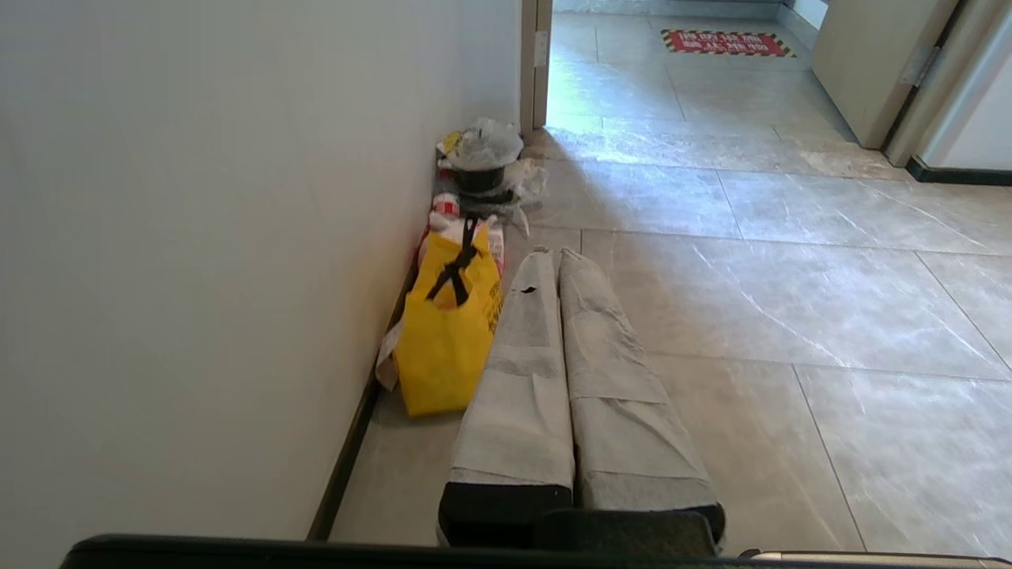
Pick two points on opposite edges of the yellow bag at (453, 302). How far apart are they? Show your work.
True size ≈ 34.6 cm
Endpoints: (425, 414), (474, 220)
Apparent size = √((474 − 425)² + (414 − 220)²) = 200 px
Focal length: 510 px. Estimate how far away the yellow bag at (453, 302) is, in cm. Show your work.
Depth = focal length × true size ÷ apparent size = 510 × 34.6 ÷ 200 = 88.2 cm
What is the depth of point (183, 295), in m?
0.438
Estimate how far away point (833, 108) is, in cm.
199.0
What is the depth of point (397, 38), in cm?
93.0
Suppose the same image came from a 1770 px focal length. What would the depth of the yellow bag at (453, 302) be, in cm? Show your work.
Depth = focal length × true size ÷ apparent size = 1770 × 34.6 ÷ 200 = 306.2 cm
